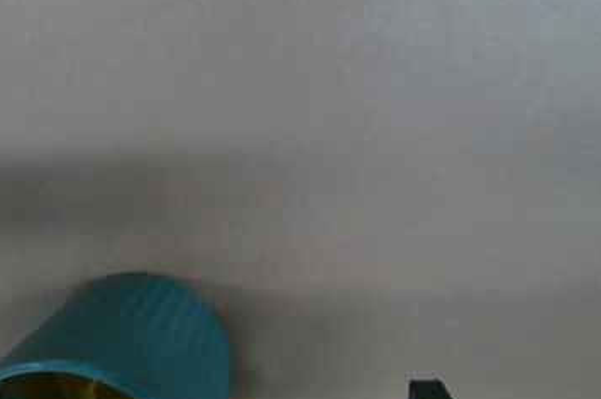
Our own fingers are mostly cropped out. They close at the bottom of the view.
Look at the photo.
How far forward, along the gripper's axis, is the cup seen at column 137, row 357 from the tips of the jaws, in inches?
About 1.0 in.

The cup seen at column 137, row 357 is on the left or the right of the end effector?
That's left.

